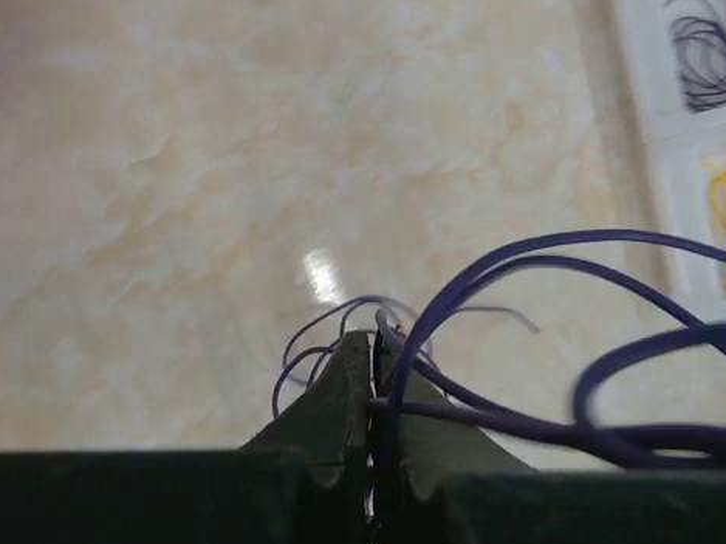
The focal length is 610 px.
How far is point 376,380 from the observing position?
110 mm

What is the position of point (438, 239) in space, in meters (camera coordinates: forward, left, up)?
(0.346, -0.044, 0.019)

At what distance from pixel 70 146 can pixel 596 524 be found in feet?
0.950

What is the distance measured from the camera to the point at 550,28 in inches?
15.55

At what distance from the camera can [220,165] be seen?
0.300 m

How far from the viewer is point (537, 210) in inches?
14.84

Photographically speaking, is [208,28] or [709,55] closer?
[208,28]

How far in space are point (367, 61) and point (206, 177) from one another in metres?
0.114

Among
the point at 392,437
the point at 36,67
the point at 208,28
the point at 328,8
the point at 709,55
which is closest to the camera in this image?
the point at 392,437

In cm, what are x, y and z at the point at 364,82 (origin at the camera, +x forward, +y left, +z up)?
(33.6, -0.1, 10.5)

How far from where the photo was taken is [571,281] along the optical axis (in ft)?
1.258

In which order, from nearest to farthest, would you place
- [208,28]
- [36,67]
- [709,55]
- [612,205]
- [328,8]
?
1. [36,67]
2. [208,28]
3. [328,8]
4. [612,205]
5. [709,55]

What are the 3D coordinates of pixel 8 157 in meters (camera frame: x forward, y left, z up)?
(0.262, 0.153, 0.050)

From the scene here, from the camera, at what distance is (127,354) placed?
27.5 centimetres

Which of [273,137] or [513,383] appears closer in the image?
[273,137]

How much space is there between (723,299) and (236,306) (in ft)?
0.983

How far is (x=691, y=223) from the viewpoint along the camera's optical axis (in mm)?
377

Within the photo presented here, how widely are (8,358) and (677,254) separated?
0.376 meters

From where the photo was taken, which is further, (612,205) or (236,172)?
(612,205)

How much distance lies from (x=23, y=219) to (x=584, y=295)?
317mm

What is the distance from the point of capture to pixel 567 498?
32 mm

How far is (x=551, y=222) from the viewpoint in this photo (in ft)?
1.250

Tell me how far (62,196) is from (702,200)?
364 millimetres
